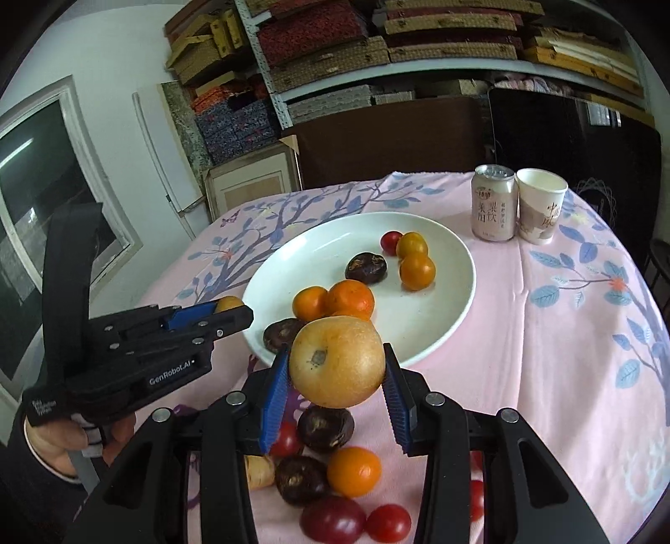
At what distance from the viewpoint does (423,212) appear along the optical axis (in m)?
0.386

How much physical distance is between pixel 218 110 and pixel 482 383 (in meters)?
1.648

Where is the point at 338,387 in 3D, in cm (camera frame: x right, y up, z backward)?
(0.1, -3.9, -9.4)

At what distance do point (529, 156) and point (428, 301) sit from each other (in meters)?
0.905

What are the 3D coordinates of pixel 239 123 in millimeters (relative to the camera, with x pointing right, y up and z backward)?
(-537, 904, -1156)

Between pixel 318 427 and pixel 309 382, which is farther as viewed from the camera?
pixel 318 427

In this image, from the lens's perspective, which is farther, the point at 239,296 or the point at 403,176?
the point at 403,176

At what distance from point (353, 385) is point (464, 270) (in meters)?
0.193

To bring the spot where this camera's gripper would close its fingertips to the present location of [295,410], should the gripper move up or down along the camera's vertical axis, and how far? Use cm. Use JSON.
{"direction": "down", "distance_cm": 7.2}

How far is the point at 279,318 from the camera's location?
0.950 ft

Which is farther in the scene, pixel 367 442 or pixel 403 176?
pixel 403 176

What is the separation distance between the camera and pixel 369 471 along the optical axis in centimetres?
13.1

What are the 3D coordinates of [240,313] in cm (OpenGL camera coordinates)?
(-7.2, -2.1, -18.5)

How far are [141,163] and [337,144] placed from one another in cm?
104.8

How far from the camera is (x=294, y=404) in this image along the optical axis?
20.9 centimetres

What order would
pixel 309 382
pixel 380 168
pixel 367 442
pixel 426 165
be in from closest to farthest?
pixel 309 382 < pixel 367 442 < pixel 426 165 < pixel 380 168

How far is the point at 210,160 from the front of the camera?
1373 mm

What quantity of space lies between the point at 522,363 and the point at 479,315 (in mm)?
66

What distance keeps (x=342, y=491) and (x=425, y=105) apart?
1122 mm

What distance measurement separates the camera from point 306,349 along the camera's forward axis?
0.337ft

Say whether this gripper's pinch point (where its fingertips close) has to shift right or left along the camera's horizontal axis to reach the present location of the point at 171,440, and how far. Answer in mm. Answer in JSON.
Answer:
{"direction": "left", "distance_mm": 48}

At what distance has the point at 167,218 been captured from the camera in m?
1.189

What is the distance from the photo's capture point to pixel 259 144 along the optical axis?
1.216 metres

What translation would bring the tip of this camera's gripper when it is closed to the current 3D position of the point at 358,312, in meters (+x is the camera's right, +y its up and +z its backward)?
(0.018, 0.013, -0.098)

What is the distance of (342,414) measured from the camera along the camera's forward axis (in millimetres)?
173

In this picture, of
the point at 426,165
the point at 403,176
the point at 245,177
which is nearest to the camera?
the point at 403,176

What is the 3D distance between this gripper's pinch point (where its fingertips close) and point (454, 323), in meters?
0.107
